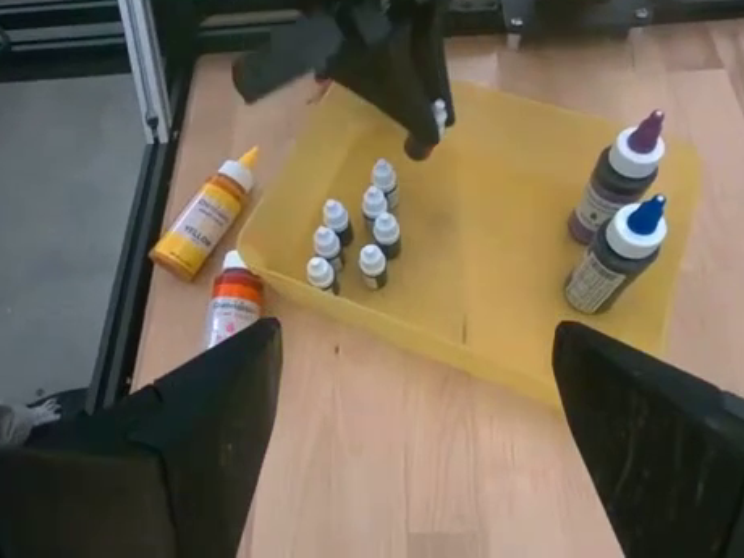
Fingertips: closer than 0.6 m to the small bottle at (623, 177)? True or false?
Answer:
True
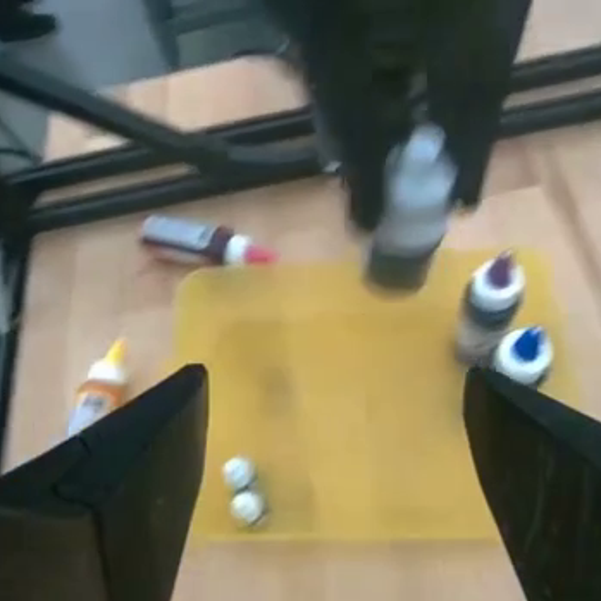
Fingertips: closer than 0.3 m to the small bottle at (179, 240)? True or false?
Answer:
False
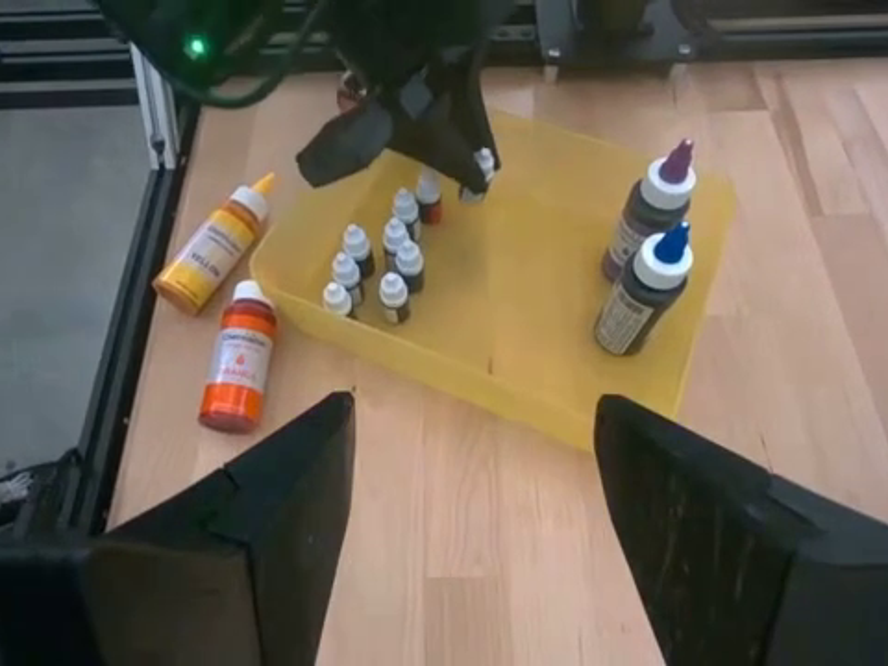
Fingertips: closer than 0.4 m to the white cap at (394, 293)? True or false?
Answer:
True
